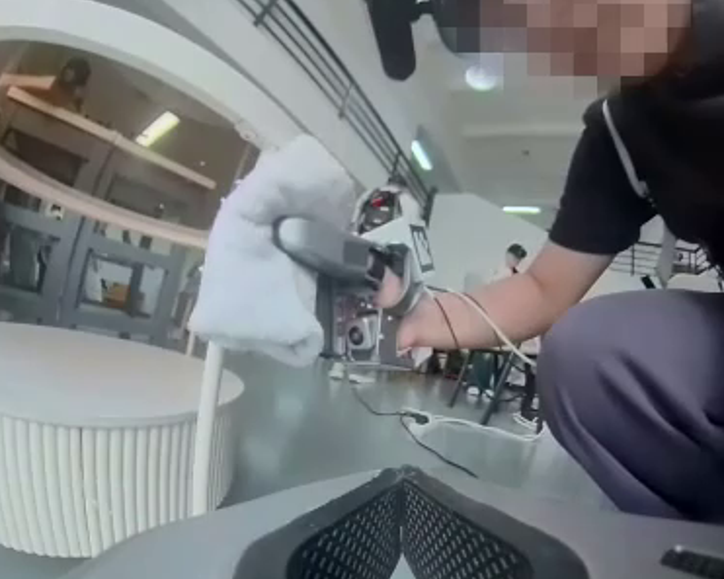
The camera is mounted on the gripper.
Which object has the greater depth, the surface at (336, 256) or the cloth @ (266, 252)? The surface at (336, 256).
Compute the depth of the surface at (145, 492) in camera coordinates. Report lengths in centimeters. 19.0 centimeters.
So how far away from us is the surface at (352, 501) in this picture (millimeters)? 76 millimeters.
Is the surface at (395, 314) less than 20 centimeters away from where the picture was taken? No.
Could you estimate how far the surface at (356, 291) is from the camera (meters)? 0.277 meters.
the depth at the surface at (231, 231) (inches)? 6.9 inches.
